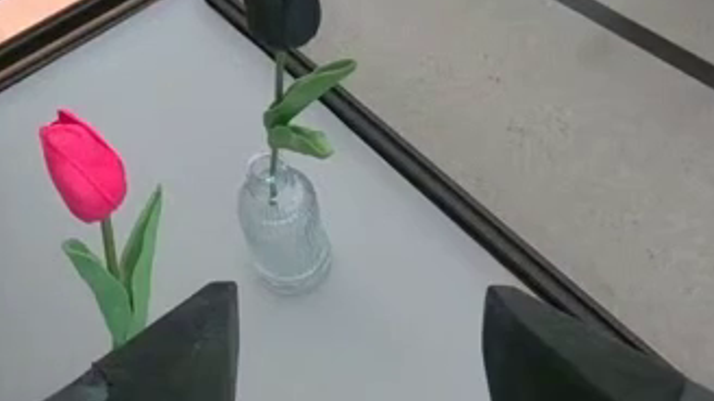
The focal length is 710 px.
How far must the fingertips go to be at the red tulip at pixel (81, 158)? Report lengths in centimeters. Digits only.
19.7

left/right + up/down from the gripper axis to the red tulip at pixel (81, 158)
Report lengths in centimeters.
9.7 left / 3.1 down

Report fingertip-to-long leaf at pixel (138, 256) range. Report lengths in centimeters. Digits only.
21.9

